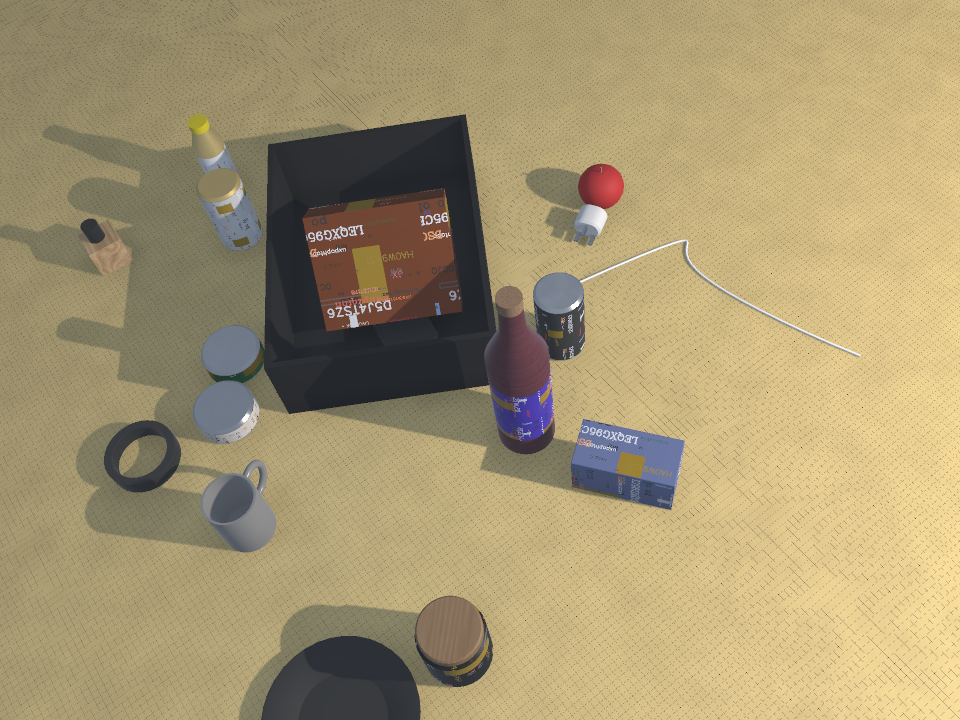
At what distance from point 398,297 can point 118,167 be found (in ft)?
2.03

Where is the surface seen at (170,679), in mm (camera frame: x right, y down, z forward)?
(-371, 383, 1177)

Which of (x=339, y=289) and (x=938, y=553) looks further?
(x=339, y=289)

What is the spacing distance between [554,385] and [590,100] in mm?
547

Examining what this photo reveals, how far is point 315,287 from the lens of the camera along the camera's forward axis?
1.47m

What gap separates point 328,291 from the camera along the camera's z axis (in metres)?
1.35

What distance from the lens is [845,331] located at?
1334mm

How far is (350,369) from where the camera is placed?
1.28m

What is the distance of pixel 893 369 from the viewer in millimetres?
1296

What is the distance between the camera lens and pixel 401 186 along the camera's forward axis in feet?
5.10

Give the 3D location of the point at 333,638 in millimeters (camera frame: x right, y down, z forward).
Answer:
(-174, 331, 1165)

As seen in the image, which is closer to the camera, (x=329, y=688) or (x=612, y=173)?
(x=329, y=688)

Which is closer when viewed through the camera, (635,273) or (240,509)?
(240,509)

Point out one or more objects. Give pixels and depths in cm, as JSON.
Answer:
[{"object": "bottle", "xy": [208, 145], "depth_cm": 150.2}]

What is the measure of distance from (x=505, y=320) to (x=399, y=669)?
0.43m

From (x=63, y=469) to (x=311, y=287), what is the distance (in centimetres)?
42.9

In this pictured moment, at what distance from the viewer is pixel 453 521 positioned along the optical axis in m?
1.25

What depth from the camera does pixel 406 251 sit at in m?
1.34
